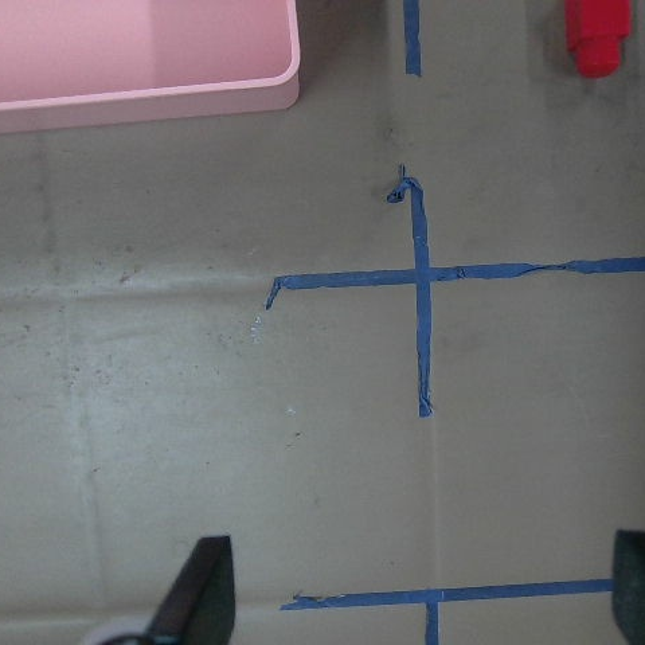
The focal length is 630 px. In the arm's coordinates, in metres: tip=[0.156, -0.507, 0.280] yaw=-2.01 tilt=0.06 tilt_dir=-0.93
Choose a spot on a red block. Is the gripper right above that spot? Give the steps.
Red block: pixel (599, 23)
Where the gripper would land: (381, 379)
Offset right in the image ≈ 0.139 m
Offset up in the image ≈ 0.227 m
Image right, in the arm's axes = (cos(yaw), sin(yaw)) = (cos(-2.01), sin(-2.01)) = (-0.425, -0.905)
Image up, in the arm's axes = (-sin(yaw), cos(yaw)) = (0.905, -0.425)
Move = offset right × image right + offset up × image up = 0.139 × (-0.425, -0.905) + 0.227 × (0.905, -0.425) = (0.146, -0.222) m
Goal = tip + move = (0.156, -0.507) + (0.146, -0.222) = (0.302, -0.729) m
Distance to move = √(0.146² + (-0.222)²) = 0.266 m
Lined up (within 0.02 m)? 0.266 ≥ 0.02, so no
